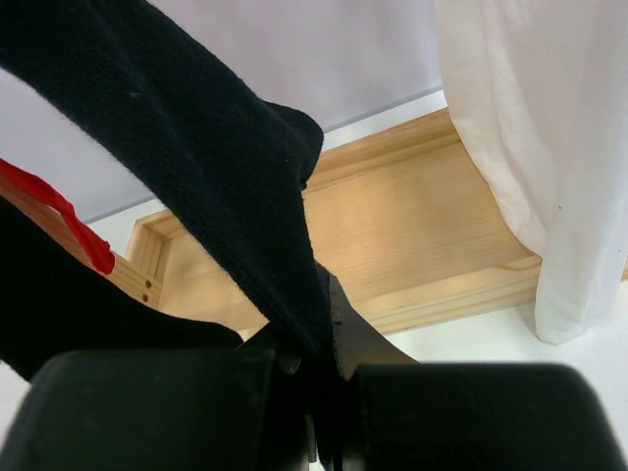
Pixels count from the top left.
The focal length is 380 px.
[request] Does the point at (601, 306) lie farther from the camera than the point at (568, 195)?
[reply] yes
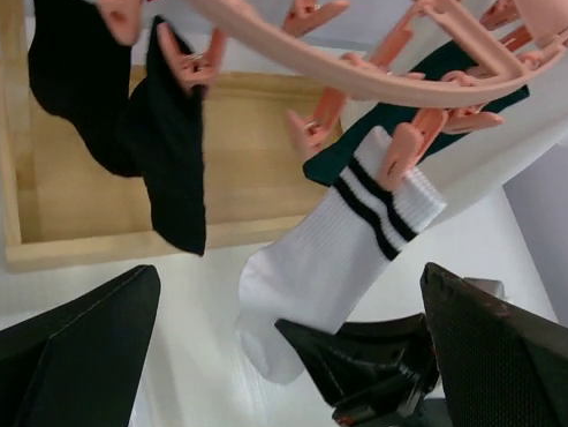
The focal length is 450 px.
[request] Does the point at (69, 345) lie farther from the camera than the point at (206, 69)?
[reply] no
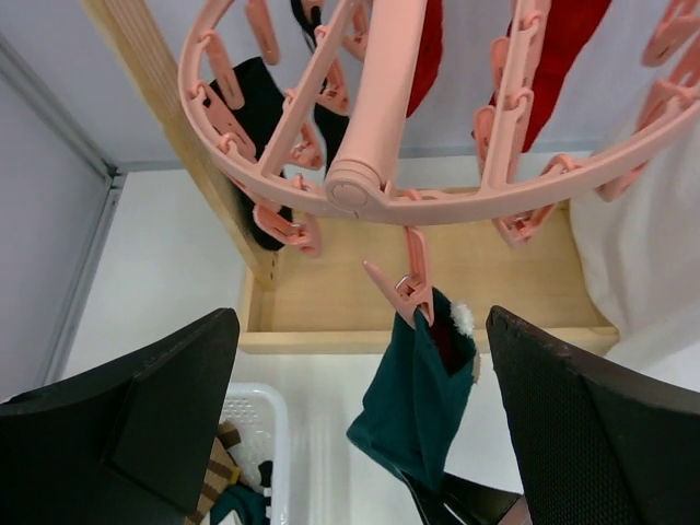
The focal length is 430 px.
[request] Does the point at (678, 255) lie farther from the camera than the point at (54, 347)?
[reply] no
